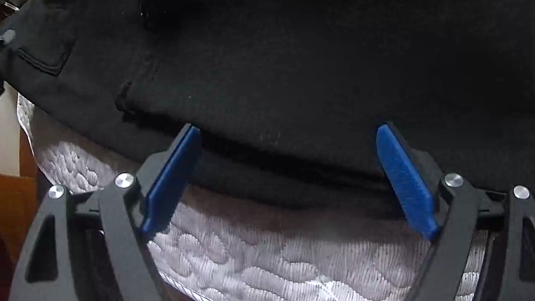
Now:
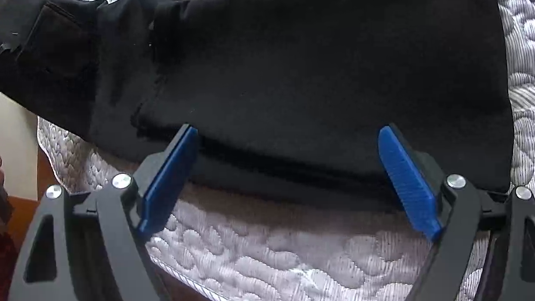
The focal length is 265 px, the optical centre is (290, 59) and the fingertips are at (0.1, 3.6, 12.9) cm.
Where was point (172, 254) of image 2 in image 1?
[166, 259]
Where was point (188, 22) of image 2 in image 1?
out of view
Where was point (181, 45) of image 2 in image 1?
[180, 17]
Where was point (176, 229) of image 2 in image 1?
[170, 233]
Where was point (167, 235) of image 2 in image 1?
[160, 238]
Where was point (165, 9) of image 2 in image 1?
out of view
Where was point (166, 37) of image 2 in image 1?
[163, 5]
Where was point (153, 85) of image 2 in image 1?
[144, 63]
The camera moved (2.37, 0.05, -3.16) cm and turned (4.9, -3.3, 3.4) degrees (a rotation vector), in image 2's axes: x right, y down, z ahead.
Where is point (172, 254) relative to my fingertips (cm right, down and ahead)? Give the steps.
In image 1: (166, 259)
Lens distortion: large, but it has little effect on this depth
With the camera's turn undone = (166, 259) rotated by (-4.9, 3.3, -3.4) degrees = (189, 299)
Shift in y = 299 - 254 = 45 px
Pixels from centre = 299 - 59 = 240 px
Depth = (focal length × move down - pixels from centre × move ahead) / shift = (265 × 0.05 - 240 × (-3.16)) / 45 = (13.25 - (-758.4)) / 45 = 771.65 / 45 = 17.1 cm
Right of the camera ≈ -10.5 cm
Down from the camera ≈ 17.3 cm
Offset = (right, down, depth) - fingertips = (-10.5, 17.3, 17.1) - (0.1, 3.6, 12.9) = (-10.6, 13.7, 4.2) cm
If I closed now, would that point be between the fingertips? no
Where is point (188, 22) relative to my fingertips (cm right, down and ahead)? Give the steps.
In image 1: out of view, so can't triangulate
Depth ≈ 20.5 cm
Right of the camera ≈ -8.3 cm
Down from the camera ≈ -3.1 cm
Offset = (right, down, depth) - fingertips = (-8.3, -3.1, 20.5) - (0.1, 3.6, 12.9) = (-8.4, -6.7, 7.6) cm
If I closed now, would that point be between the fingertips? no
